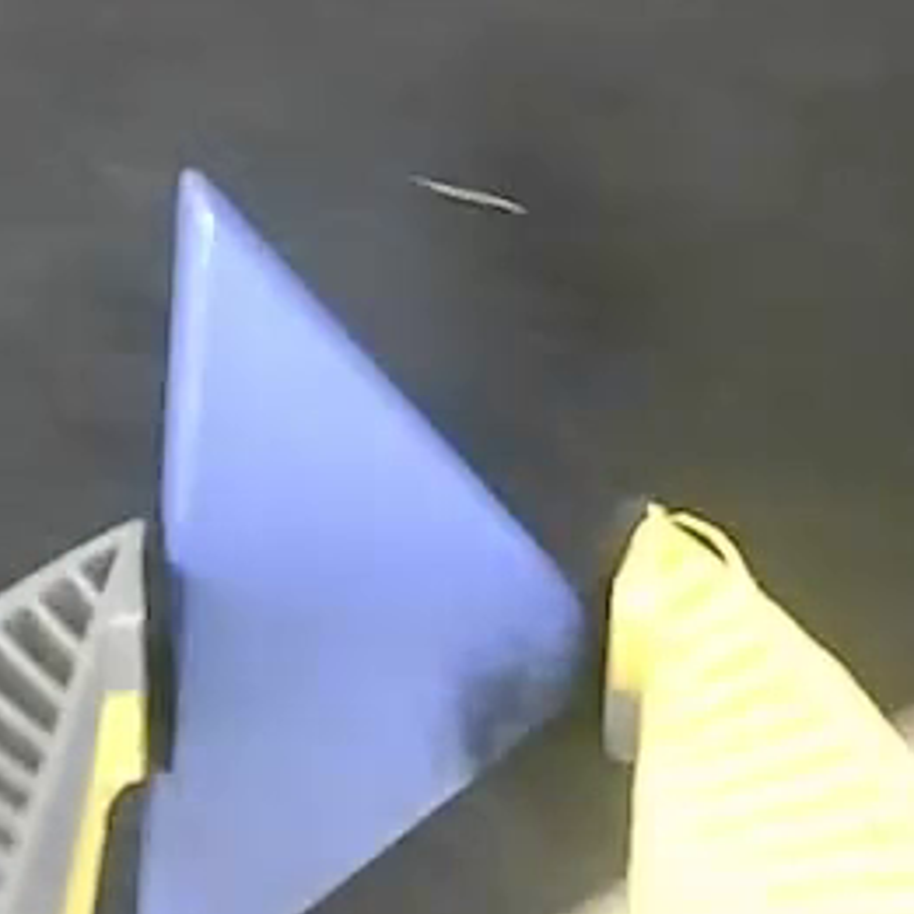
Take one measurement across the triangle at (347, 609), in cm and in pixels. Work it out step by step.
Real span ~ 3.7 cm
Opposite edges: (165, 600), (582, 622)
Apparent span = sqrt((582 - 165)**2 + (622 - 600)**2) = 418 px
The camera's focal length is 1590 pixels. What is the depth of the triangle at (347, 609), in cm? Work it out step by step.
Depth = focal length * real span / apparent span = 1590 * 3.7 / 418 = 14.1 cm
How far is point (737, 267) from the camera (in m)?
0.164
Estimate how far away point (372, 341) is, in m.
0.166
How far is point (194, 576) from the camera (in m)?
0.130
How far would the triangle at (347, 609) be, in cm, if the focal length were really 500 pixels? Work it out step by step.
Depth = focal length * real span / apparent span = 500 * 3.7 / 418 = 4.4 cm
